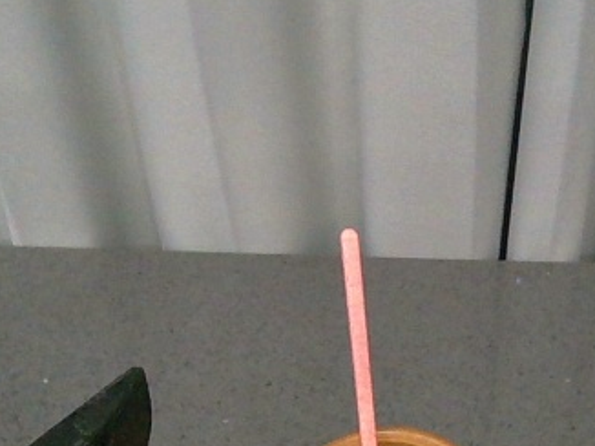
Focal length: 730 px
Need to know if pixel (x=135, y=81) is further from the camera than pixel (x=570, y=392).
yes
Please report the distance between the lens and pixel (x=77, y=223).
70.4 cm
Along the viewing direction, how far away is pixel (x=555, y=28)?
53.2 cm
